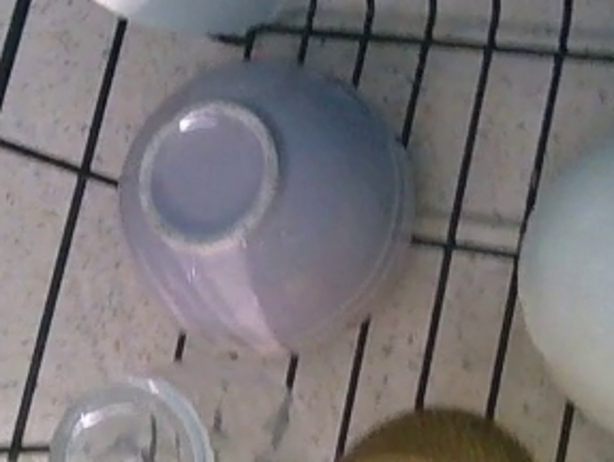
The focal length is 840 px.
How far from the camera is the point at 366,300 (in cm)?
30.6

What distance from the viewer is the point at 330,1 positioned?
378 millimetres

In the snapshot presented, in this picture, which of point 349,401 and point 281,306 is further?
point 349,401

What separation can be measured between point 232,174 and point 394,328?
0.11 m

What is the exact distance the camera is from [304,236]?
10.77 inches

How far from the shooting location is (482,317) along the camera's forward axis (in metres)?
0.33

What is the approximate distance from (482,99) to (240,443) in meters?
0.17

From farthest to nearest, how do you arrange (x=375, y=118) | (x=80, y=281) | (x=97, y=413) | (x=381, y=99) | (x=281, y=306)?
(x=80, y=281), (x=381, y=99), (x=375, y=118), (x=281, y=306), (x=97, y=413)

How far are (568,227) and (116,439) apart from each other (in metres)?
0.15

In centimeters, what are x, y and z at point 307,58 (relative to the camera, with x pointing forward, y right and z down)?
(37.5, 0.0, -7.7)

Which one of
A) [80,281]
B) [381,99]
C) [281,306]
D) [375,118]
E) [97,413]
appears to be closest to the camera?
[97,413]

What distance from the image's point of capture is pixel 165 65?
1.309 ft

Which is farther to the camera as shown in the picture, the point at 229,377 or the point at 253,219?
the point at 229,377

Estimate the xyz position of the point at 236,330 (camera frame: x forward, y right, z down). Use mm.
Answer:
(293, -25, 35)

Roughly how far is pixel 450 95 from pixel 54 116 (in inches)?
7.71

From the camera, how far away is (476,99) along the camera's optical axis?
0.35 meters

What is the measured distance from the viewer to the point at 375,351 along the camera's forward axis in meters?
0.34

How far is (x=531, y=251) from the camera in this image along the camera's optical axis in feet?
0.90

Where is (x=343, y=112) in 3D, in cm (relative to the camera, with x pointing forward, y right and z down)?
(29.2, 1.2, -4.1)

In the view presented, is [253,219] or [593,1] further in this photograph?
[593,1]

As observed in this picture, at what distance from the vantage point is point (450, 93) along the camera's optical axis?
35.2cm

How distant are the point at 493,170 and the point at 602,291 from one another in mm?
102

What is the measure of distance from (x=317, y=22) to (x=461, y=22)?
0.207 feet
